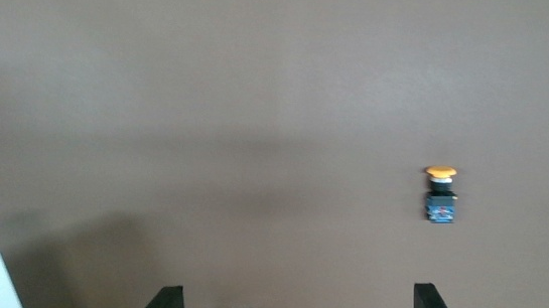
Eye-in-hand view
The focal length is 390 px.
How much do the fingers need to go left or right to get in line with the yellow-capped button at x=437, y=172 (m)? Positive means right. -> 0.172
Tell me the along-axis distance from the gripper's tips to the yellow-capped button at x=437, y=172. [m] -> 0.380
